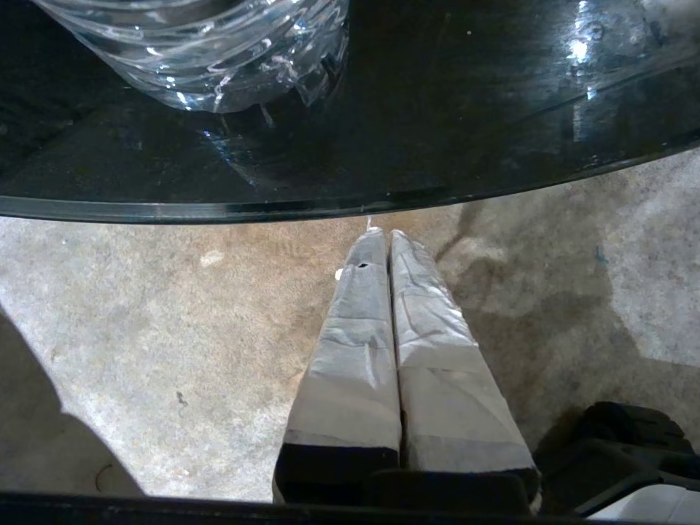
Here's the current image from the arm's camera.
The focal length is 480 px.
<question>I'm checking: point x=573, y=127 further than 20 centimeters from the camera?
1: No
2: Yes</question>
<answer>1</answer>
<question>Which of these is closer to the viewer: point x=662, y=120 or point x=2, y=394?
1: point x=2, y=394
2: point x=662, y=120</question>
<answer>2</answer>
<question>Can you measure point x=2, y=394 to point x=573, y=127?
1: 66 centimeters
2: 39 centimeters
3: 113 centimeters
4: 23 centimeters</question>
<answer>1</answer>
<question>Say which is nearer to the lens: point x=170, y=483 or point x=343, y=157.
1: point x=170, y=483
2: point x=343, y=157</question>
<answer>2</answer>
<question>Could you tell me how far apart point x=343, y=157 and point x=167, y=462 really are?
1: 121 centimeters
2: 55 centimeters
3: 25 centimeters</question>
<answer>2</answer>
<question>From the camera, how far is point x=167, y=462?
1: 56 centimeters
2: 118 centimeters</question>
<answer>1</answer>
<question>If you stretched a string from point x=170, y=483 straight to point x=662, y=120, how long would it be?
1: 60 centimeters
2: 29 centimeters
3: 42 centimeters
4: 20 centimeters</question>
<answer>1</answer>
